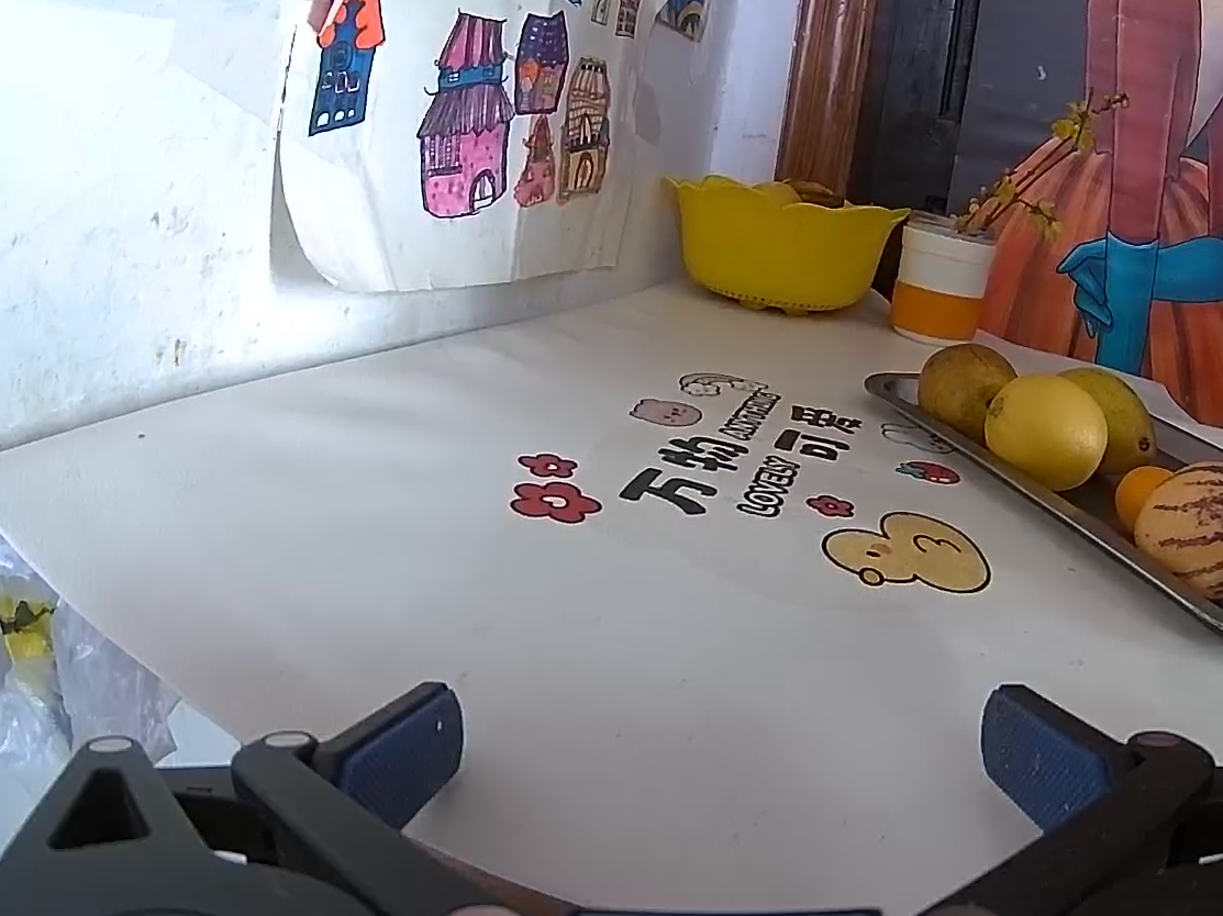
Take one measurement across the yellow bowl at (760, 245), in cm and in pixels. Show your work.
Actual size ~ 16.5 cm
Edge pixels: (681, 230), (877, 263)
Apparent size = sqrt((877 - 681)**2 + (263 - 230)**2) = 199 px
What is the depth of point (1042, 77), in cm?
85.2
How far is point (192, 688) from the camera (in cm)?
13.9
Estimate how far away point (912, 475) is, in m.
0.35
